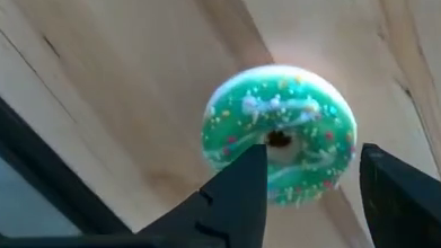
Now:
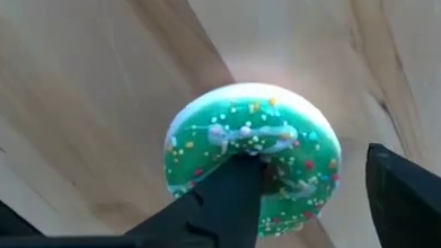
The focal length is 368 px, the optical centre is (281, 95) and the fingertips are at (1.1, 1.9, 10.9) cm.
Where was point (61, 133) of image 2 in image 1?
[123, 106]
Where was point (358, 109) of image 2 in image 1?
[383, 93]
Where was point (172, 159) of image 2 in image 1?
[209, 126]
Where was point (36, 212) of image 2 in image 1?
[98, 181]
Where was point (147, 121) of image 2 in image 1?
[192, 93]
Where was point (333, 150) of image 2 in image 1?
[349, 125]
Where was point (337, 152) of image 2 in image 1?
[353, 127]
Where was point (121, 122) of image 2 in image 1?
[172, 94]
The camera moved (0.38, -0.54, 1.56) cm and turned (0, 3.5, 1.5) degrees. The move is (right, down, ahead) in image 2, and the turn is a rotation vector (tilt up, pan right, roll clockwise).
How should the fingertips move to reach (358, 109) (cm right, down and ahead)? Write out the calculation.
In image 1: (383, 93)
Lens distortion: small
With the camera's turn undone = (383, 93) rotated by (0, -3.5, -1.5) degrees = (359, 91)
Parallax in y = 91 - 109 = -18 px
Pixels from centre = 91 - 95 = -4 px
Depth = (focal length * move down - pixels from centre * move ahead) / parallax = (368 * (-0.54) - (-4) * 1.56) / (-18) = (-198.72 - (-6.24)) / (-18) = -192.48 / (-18) = 10.7 cm
Right of the camera = (x - centre x) * depth / focal length = (358 - 281) * 10.7 / 368 = 2.2 cm
Down from the camera = (y - centre y) * depth / focal length = (109 - 95) * 10.7 / 368 = 0.4 cm
Offset = (right, down, depth) - fingertips = (2.2, 0.4, 10.7) - (1.1, 1.9, 10.9) = (1.1, -1.5, -0.2) cm
If I closed now, would that point be between the fingertips? maybe
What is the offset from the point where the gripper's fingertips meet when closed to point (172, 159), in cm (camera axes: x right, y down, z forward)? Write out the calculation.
In image 1: (209, 126)
Lens distortion: small
With the camera's turn undone = (209, 126) rotated by (0, -3.5, -1.5) degrees = (186, 129)
Parallax in y = 129 - 159 = -30 px
Pixels from centre = 129 - 95 = 34 px
Depth = (focal length * move down - pixels from centre * move ahead) / parallax = (368 * (-0.54) - 34 * 1.56) / (-30) = (-198.72 - 53.04) / (-30) = -251.76 / (-30) = 8.4 cm
Right of the camera = (x - centre x) * depth / focal length = (172 - 281) * 8.4 / 368 = -2.5 cm
Down from the camera = (y - centre y) * depth / focal length = (159 - 95) * 8.4 / 368 = 1.5 cm
Offset = (right, down, depth) - fingertips = (-2.5, 1.5, 8.4) - (1.1, 1.9, 10.9) = (-3.6, -0.4, -2.5) cm
If I closed now, would that point be between the fingertips? maybe
